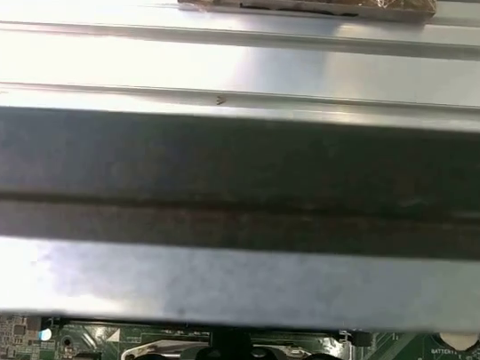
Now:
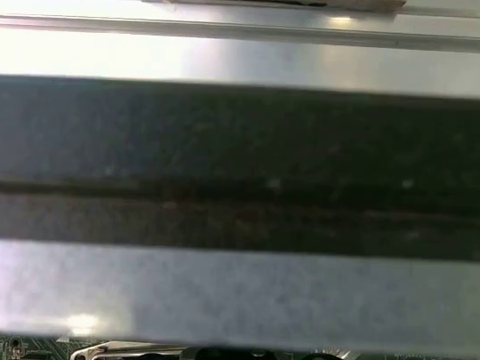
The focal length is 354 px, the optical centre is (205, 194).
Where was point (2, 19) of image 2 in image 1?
[42, 25]
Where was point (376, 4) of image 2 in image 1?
[405, 15]
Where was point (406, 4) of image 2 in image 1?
[436, 15]
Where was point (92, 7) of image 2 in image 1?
[130, 15]
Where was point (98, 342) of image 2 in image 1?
[147, 341]
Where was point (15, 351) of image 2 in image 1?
[67, 350]
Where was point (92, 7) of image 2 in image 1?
[131, 15]
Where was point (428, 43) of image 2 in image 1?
[455, 53]
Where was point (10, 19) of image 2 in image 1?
[50, 25]
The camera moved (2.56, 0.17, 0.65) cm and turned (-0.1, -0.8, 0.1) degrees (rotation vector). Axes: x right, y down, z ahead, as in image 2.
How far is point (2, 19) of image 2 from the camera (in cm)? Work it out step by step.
Match in image 1: (42, 25)
Lens distortion: small
Corrected for the turn = (42, 25) rotated by (0.1, 0.8, -0.1) degrees = (48, 26)
Parallax in x = 48 - 2 = 46 px
Pixels from centre = 48 - 205 = -157 px
Depth = (focal length * move right - pixels from centre * move ahead) / parallax = (354 * 2.56 - (-157) * 0.65) / 46 = (906.24 - (-102.05)) / 46 = 1008.29 / 46 = 21.9 cm
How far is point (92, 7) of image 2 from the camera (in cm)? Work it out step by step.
Match in image 1: (130, 15)
Lens distortion: small
Corrected for the turn = (130, 15) rotated by (0.1, 0.8, -0.1) degrees = (135, 15)
Parallax in x = 135 - 92 = 43 px
Pixels from centre = 135 - 205 = -70 px
Depth = (focal length * move right - pixels from centre * move ahead) / parallax = (354 * 2.56 - (-70) * 0.65) / 43 = (906.24 - (-45.5)) / 43 = 951.74 / 43 = 22.1 cm
